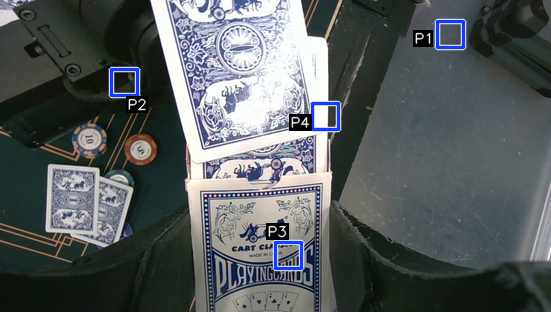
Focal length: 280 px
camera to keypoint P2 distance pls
Approx. 17.1 cm.
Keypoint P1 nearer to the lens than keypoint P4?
No.
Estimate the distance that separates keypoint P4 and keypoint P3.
Approx. 6.6 cm.
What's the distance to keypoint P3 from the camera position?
Approx. 12.6 cm.
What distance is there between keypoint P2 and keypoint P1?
Approx. 54.7 cm.
